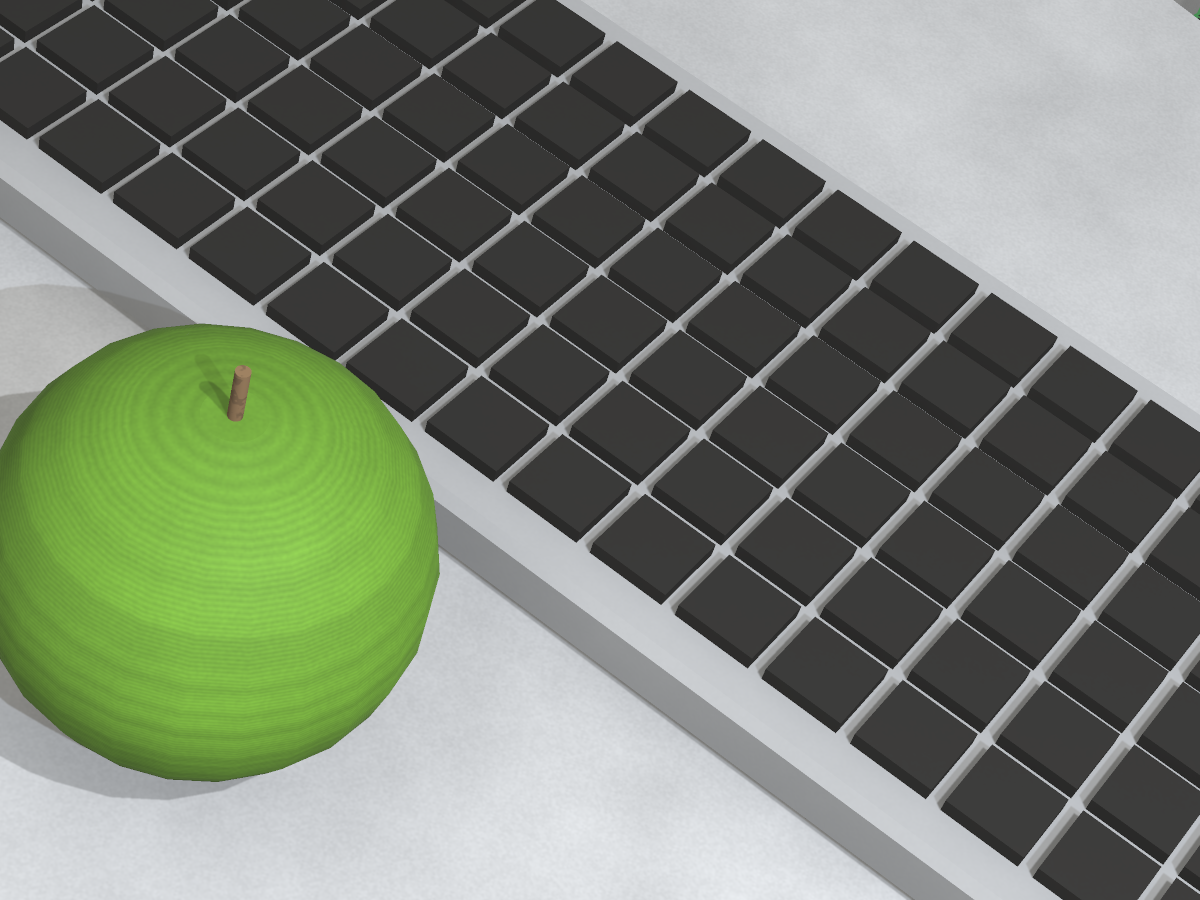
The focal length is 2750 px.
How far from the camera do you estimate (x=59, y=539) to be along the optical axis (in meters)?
0.411

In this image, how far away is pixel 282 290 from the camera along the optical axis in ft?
1.675

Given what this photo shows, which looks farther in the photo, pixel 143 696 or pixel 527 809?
pixel 527 809

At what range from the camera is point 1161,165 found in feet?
2.010

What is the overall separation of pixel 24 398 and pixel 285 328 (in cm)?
4.9

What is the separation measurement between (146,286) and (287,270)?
26mm

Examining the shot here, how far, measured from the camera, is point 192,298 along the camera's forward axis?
50.4 centimetres

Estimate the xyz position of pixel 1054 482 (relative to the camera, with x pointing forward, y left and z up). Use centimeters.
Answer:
(51.9, -8.6, -0.6)

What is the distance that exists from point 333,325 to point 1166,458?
162mm

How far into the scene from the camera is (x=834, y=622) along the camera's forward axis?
487 mm

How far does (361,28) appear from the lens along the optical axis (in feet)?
1.829

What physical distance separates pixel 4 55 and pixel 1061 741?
24.0 centimetres

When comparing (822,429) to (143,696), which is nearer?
(143,696)

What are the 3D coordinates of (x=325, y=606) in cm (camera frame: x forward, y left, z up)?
(41.4, 4.1, -2.4)

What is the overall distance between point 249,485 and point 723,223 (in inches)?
6.35

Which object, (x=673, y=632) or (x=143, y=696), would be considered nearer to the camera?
(x=143, y=696)

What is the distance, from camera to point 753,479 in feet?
1.648

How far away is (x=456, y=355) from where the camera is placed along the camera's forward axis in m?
0.510

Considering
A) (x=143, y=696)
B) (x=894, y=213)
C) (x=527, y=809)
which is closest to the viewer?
(x=143, y=696)

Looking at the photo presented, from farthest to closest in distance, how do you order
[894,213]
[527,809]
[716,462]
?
[894,213] > [716,462] > [527,809]

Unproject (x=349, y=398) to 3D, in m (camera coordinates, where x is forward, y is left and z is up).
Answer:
(0.432, 0.039, 0.008)

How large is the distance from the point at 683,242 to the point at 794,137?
62 mm

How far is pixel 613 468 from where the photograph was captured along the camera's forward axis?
0.500 metres
